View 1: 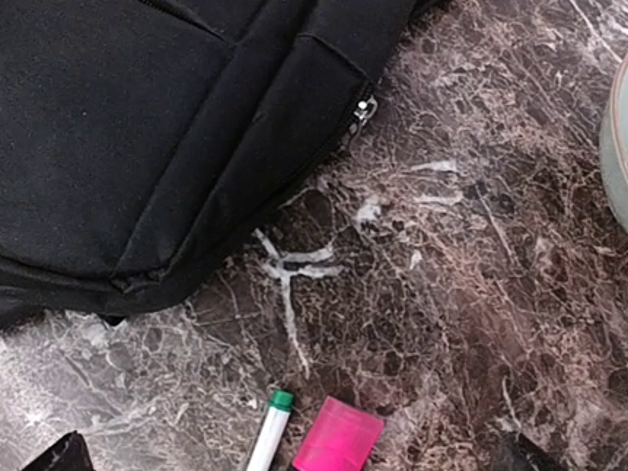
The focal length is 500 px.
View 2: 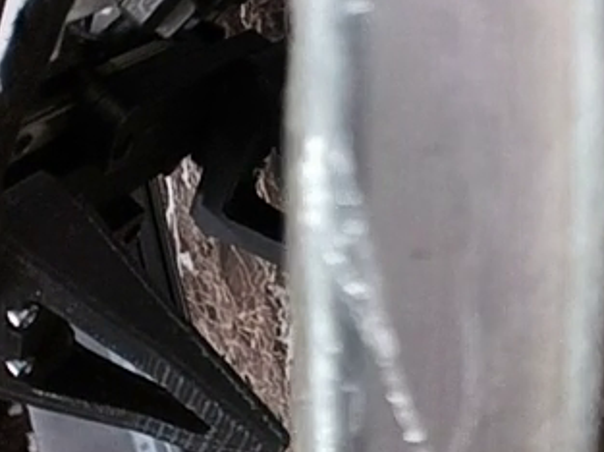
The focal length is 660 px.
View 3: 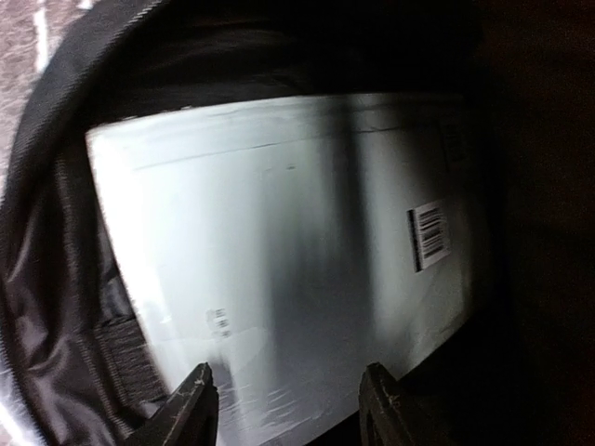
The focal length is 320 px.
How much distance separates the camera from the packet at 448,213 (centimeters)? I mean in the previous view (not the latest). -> 5.9
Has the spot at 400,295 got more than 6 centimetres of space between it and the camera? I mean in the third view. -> Yes.
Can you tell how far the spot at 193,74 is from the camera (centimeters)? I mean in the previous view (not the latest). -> 17.5
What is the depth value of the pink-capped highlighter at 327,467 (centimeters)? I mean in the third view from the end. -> 18.4
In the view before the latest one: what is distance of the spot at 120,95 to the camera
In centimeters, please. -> 15.6
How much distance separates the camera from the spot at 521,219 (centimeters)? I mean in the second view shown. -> 5.9
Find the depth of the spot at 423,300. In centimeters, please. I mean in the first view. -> 21.9
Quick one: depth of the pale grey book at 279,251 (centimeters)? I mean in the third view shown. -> 11.5
